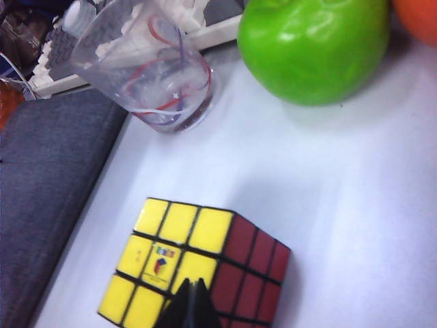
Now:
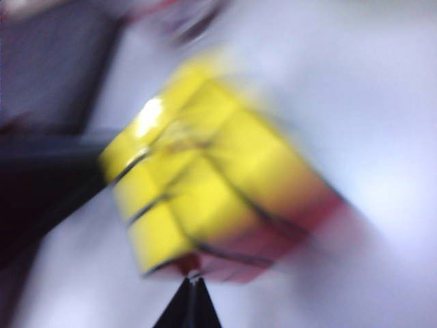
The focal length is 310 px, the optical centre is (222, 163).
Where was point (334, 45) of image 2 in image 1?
[261, 146]
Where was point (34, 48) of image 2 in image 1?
[36, 132]
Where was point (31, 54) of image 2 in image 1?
[33, 137]
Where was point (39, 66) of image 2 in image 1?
[40, 149]
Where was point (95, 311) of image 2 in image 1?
out of view
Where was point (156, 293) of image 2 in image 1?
out of view
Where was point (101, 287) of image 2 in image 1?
out of view
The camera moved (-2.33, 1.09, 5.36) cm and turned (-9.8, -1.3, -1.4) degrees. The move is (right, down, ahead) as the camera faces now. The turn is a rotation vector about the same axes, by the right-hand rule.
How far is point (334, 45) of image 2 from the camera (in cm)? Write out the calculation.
Same point in image 1: (261, 146)
Lens distortion: small
Without the rotation = (261, 146) rotated by (9.8, 1.3, 1.4) degrees = (270, 93)
Parallax in x = 270 − 334 = -64 px
Pixels from centre = 270 − 222 = 48 px
Depth = (focal length × move right − pixels from centre × move ahead) ÷ parallax = (310 × (-2.33) − 48 × 5.36) ÷ (-64) = (-722.3 − 257.28) ÷ (-64) = -979.58 ÷ (-64) = 15.3 cm
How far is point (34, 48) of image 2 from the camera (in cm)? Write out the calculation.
Same point in image 1: (36, 132)
Lens distortion: small
Without the rotation = (36, 132) rotated by (9.8, 1.3, 1.4) degrees = (41, 73)
Parallax in y = 73 − 48 = 25 px
Pixels from centre = 73 − 163 = -90 px
Depth = (focal length × move down − pixels from centre × move ahead) ÷ parallax = (310 × 1.09 − (-90) × 5.36) ÷ 25 = (337.9 − (-482.4)) ÷ 25 = 820.3 ÷ 25 = 32.8 cm
